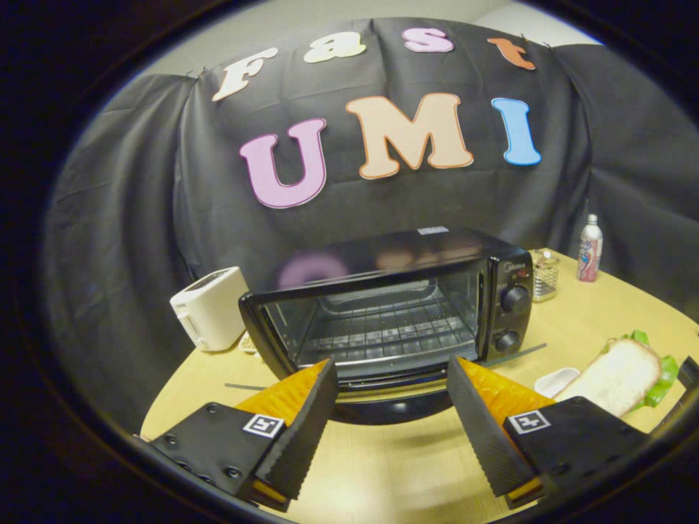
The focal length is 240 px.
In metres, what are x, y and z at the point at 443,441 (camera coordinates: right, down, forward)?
(0.091, 0.233, 0.178)

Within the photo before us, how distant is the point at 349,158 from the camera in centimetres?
65.3

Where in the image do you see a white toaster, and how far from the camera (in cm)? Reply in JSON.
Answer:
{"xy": [210, 309], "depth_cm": 45.5}

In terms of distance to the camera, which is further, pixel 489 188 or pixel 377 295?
pixel 489 188

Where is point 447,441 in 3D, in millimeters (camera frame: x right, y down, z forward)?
(95, 233, 176)

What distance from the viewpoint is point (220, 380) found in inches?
13.82

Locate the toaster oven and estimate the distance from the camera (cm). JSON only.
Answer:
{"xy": [392, 306], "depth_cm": 43.1}

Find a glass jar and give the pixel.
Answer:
(545, 275)

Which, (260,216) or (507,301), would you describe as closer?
(507,301)

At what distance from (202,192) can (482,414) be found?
0.999 meters

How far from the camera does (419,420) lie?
0.722 ft

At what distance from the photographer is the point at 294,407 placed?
87mm

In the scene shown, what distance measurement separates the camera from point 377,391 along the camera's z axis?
287 millimetres

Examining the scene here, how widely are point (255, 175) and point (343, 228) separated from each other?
375mm

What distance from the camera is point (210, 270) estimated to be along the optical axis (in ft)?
2.757

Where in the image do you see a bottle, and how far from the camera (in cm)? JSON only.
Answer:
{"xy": [590, 249], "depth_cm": 35.5}

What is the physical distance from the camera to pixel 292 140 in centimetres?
65.7

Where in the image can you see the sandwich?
(618, 375)

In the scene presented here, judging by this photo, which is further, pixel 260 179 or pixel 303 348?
pixel 260 179

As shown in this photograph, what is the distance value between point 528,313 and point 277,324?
12.25 inches

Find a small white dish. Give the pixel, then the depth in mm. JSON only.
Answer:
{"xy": [556, 380], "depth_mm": 161}

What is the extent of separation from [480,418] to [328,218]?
713 mm

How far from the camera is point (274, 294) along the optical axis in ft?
0.797
